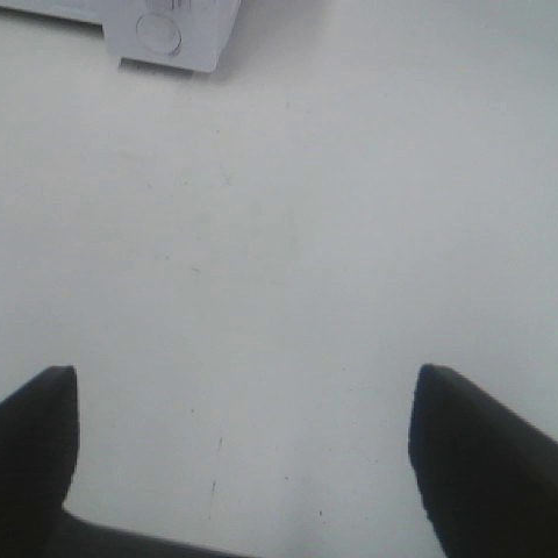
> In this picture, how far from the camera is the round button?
0.46 m
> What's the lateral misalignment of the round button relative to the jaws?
0.06 m to the left
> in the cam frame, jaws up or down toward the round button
up
